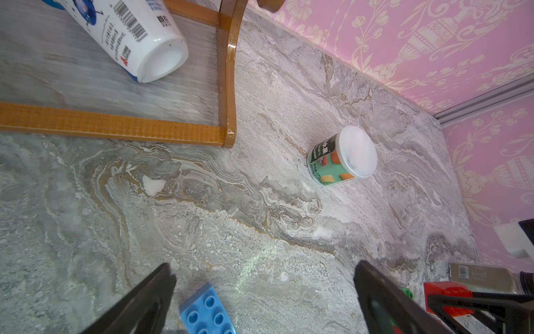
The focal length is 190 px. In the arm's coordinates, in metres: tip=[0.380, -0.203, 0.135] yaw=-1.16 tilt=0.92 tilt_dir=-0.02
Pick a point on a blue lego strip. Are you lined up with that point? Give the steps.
Blue lego strip: at (204, 317)
Where the gripper would land if lowered vertically: (210, 252)
Error right in the image ~ -0.005 m
Error up in the image ~ -0.047 m
Image right, in the arm's axes = (cos(yaw), sin(yaw)) = (cos(-1.16), sin(-1.16)) = (0.399, -0.917)
Image up, in the arm's axes = (-sin(yaw), cos(yaw)) = (0.917, 0.399)
Move = error right * image right + error up * image up = -0.005 * (0.399, -0.917) + (-0.047) * (0.917, 0.399) = (-0.045, -0.014) m
Target = tip + move = (0.380, -0.203) + (-0.045, -0.014) = (0.335, -0.217) m
Length of the move = sqrt((-0.045)**2 + (-0.014)**2) = 0.047 m
Lined up (within 0.02 m)? 0.047 >= 0.02, so no
